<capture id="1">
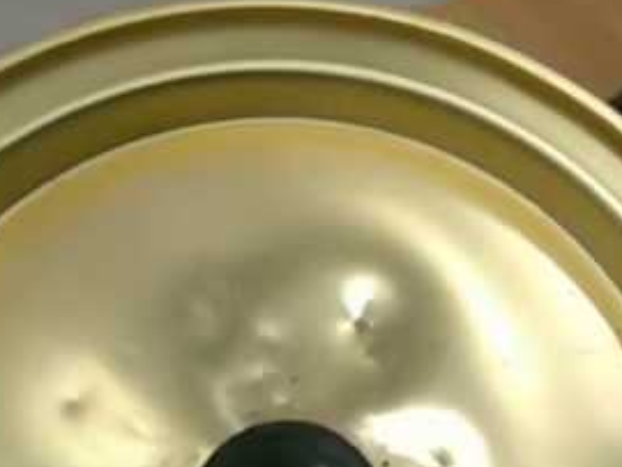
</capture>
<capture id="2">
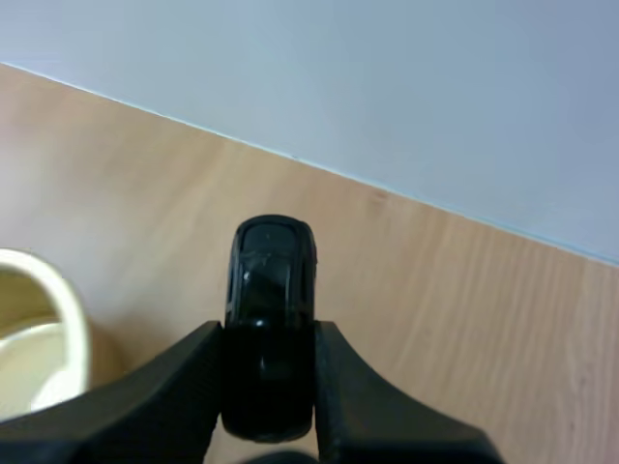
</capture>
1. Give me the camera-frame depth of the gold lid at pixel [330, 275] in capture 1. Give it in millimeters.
152 mm, roughly.
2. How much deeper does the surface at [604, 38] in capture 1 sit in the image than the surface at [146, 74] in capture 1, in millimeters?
The gap is 349 mm.
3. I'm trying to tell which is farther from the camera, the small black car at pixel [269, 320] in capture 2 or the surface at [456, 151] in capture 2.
The surface at [456, 151] in capture 2, I'd say.
